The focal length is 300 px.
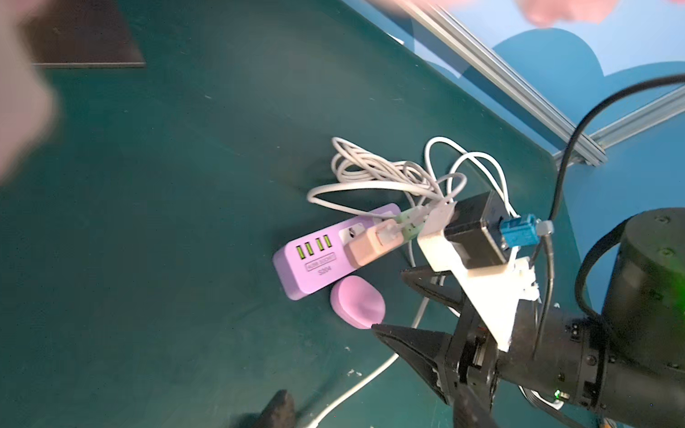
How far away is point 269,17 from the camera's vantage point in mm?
399

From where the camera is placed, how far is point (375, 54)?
19.17 inches

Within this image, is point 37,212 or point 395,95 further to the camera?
point 395,95

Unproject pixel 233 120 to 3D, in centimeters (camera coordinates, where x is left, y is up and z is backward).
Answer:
(10.9, 8.8, -32.6)

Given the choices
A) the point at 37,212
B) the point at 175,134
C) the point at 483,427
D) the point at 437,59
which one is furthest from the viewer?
the point at 437,59

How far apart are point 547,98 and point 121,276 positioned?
30.64 inches

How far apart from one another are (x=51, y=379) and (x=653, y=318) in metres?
0.345

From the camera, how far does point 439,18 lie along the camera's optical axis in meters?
0.473

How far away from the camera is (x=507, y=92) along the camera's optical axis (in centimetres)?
56.7

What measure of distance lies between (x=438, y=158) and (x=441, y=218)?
33.8 cm

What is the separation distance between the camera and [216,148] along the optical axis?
30.8 centimetres

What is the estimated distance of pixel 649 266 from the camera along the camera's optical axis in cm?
13.0

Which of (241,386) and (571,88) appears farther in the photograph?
(571,88)

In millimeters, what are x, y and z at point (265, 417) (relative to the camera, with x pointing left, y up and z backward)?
(20, -50, -82)

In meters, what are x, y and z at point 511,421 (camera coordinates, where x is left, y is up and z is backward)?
(-0.229, -0.261, -0.383)

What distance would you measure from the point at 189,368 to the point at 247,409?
54mm

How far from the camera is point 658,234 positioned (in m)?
0.137

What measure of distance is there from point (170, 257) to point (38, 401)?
104 millimetres

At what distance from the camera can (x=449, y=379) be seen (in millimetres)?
195

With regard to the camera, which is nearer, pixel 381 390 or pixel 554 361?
pixel 554 361

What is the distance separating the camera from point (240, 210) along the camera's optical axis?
0.982 feet

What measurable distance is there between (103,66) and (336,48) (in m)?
0.272

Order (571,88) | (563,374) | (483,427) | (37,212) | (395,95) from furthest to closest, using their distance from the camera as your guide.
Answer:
(571,88)
(395,95)
(37,212)
(563,374)
(483,427)
